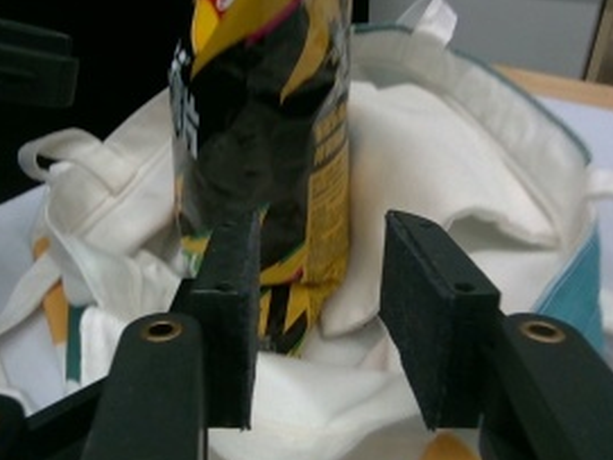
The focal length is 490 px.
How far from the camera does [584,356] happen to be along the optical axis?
0.065 metres

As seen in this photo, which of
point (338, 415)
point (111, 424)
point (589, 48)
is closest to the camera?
point (111, 424)

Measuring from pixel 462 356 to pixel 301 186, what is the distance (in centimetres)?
12.6

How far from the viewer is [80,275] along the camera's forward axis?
0.254m

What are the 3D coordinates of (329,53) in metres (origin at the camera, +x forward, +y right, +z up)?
(0.176, 0.008, 0.063)

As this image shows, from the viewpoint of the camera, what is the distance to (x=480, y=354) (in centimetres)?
7.7

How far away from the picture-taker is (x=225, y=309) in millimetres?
75

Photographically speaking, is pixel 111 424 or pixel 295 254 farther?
pixel 295 254

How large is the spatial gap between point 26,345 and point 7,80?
136 millimetres

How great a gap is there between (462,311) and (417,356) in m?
0.017

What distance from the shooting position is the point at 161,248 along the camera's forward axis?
0.913ft

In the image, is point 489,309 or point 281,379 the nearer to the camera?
point 489,309

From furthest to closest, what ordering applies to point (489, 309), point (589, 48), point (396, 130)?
point (589, 48) → point (396, 130) → point (489, 309)

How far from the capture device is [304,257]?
0.697ft

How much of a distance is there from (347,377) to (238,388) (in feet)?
0.383

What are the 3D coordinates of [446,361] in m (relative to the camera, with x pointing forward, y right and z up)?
(0.078, 0.022, -0.020)

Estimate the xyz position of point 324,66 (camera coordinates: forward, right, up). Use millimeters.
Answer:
(177, 6, 59)

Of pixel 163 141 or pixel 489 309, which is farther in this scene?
pixel 163 141

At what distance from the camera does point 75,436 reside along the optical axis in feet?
0.208

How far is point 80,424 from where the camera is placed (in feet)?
0.209

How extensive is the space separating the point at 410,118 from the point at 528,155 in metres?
0.062

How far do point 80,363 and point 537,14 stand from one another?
4.863 ft

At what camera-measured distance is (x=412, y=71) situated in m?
0.318
